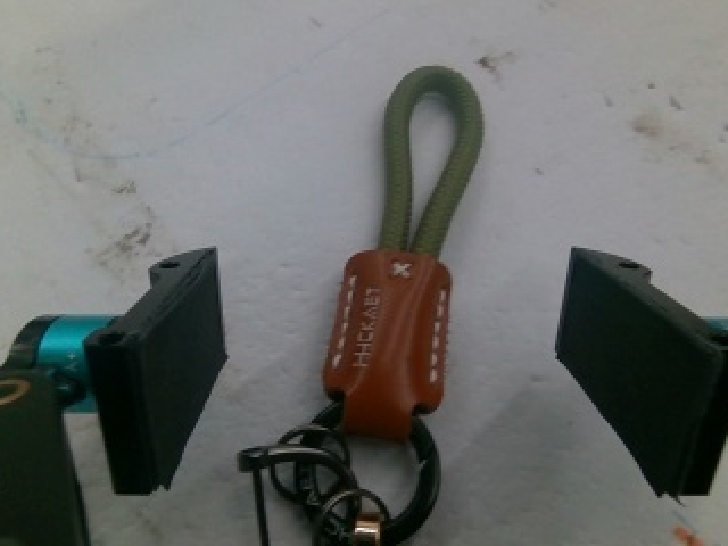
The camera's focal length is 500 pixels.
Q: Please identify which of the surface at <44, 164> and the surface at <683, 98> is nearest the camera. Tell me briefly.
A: The surface at <44, 164>, it seems.
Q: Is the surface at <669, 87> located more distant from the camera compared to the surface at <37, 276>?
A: yes
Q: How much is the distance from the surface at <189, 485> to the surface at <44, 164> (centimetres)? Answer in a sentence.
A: I get 9.5 cm.
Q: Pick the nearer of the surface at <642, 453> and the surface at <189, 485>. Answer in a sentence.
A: That would be the surface at <642, 453>.
